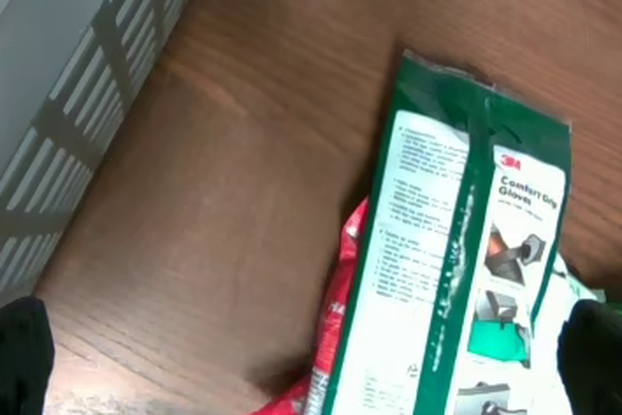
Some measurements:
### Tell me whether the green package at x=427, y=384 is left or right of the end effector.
Right

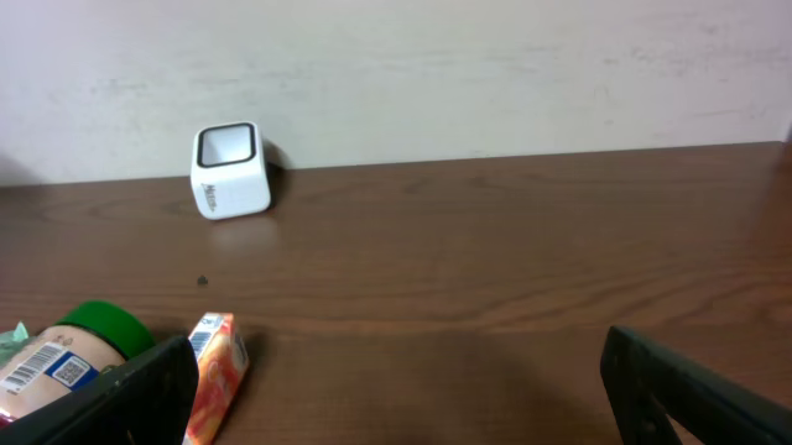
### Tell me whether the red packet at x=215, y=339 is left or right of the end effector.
Left

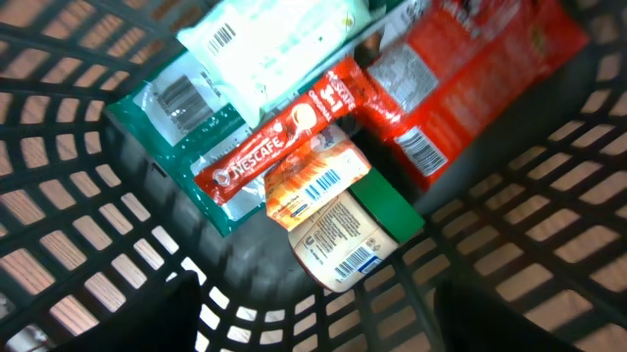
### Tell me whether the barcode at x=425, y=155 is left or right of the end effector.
Right

